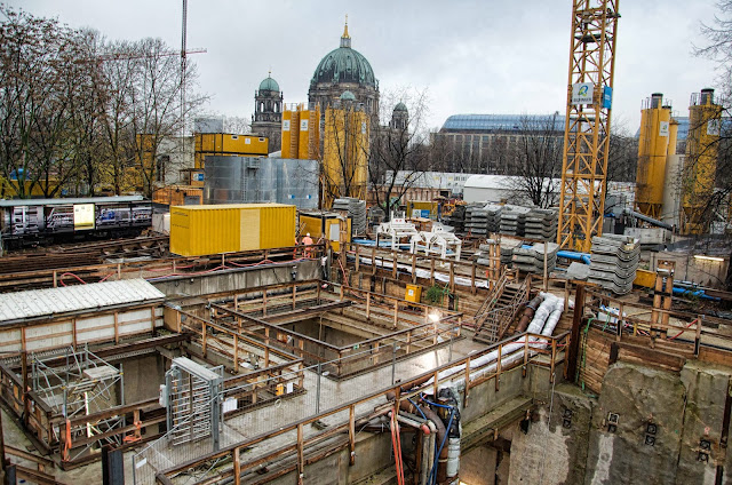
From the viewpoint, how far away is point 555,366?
15.4 meters

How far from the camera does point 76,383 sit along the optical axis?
42.1 ft

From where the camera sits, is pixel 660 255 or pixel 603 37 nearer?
pixel 660 255

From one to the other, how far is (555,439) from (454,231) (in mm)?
24152

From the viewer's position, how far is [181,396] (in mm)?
10727

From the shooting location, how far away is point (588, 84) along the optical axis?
31406 mm

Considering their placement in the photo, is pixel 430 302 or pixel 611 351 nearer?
pixel 611 351

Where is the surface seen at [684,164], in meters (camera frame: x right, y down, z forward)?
(24.84, -6.11, 44.12)

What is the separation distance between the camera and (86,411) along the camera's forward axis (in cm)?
1203

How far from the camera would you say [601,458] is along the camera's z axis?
1467cm

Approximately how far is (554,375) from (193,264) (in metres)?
13.2

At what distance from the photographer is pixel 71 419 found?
10.6m

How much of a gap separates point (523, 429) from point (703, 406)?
4451mm

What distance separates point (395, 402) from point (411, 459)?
1.43 meters

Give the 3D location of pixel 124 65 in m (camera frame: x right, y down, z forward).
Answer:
(-17.22, -12.58, 40.28)

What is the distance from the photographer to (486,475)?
17.1m

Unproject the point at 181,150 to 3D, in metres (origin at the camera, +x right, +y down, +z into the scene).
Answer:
(-16.65, -8.30, 51.00)

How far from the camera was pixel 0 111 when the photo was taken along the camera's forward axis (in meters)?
33.8

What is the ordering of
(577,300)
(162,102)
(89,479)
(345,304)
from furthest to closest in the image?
1. (162,102)
2. (345,304)
3. (577,300)
4. (89,479)

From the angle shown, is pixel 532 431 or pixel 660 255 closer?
pixel 532 431

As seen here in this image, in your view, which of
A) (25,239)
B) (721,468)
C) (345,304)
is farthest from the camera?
(25,239)

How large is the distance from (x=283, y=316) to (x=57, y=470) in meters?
10.4

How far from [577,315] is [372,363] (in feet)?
20.2
